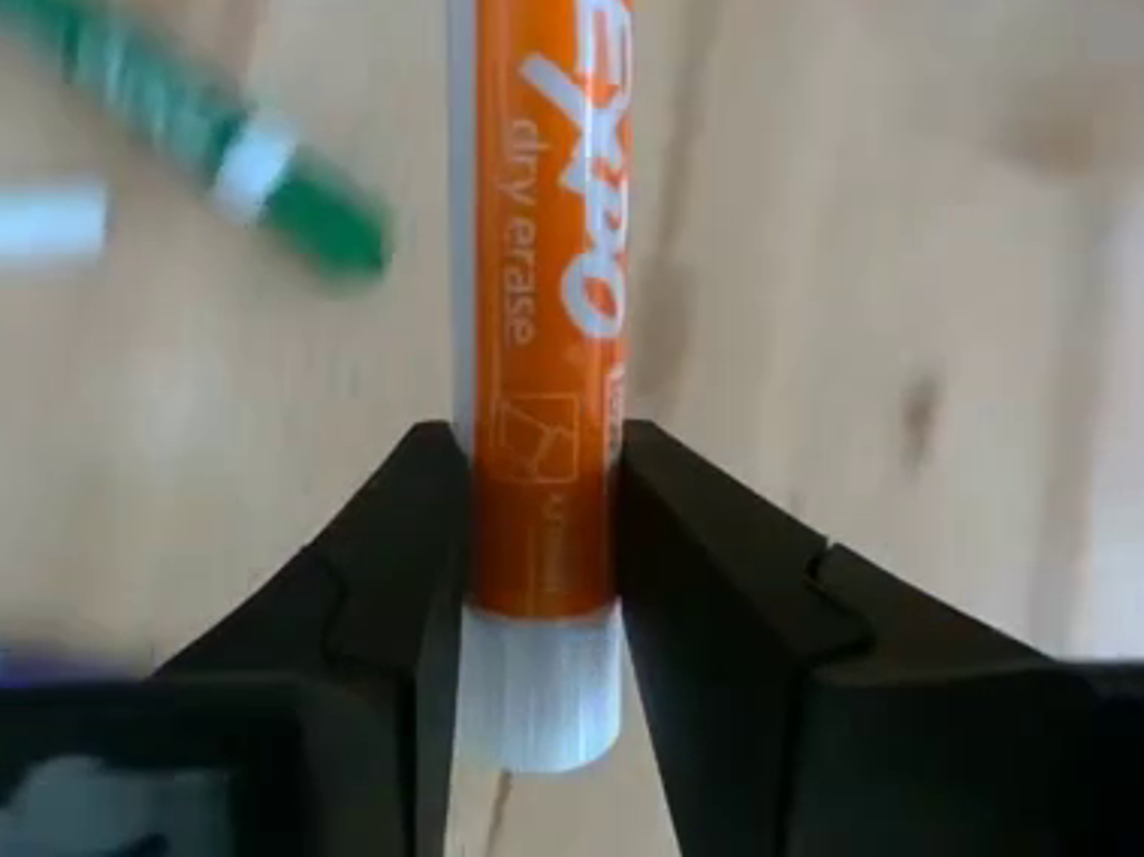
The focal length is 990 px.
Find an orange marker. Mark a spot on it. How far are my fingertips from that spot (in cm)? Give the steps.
Where the fingertips would meet: pixel (554, 473), depth ≈ 10.9 cm
Orange marker: pixel (547, 224), depth ≈ 8.9 cm
Forward = object depth − fingertip depth = 8.9 − 10.9 = -2.0 cm
Right of the fingertips ≈ -0.3 cm
Down from the fingertips ≈ -2.6 cm
Distance = √(forward² + right² + down²) = √((-2.0)² + (-0.3)² + (-2.6)²) = 3.3 cm
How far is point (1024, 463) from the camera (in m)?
0.235
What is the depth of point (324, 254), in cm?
20.3
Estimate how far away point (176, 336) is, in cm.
20.8
